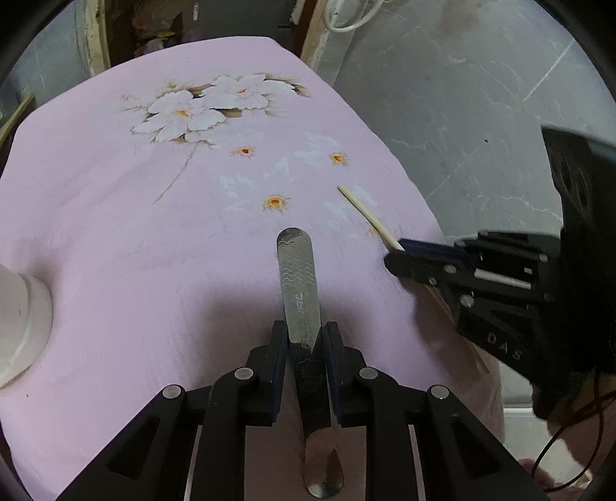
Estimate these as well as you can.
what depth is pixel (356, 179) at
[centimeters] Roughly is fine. Approx. 17 cm
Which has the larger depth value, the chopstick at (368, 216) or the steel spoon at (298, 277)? The chopstick
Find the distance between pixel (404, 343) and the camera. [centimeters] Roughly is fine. Approx. 14 cm
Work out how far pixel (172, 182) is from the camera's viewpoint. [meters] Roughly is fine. Approx. 0.14 m
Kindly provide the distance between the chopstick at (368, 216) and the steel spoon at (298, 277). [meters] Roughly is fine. Approx. 0.07 m
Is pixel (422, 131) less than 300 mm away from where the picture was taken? No
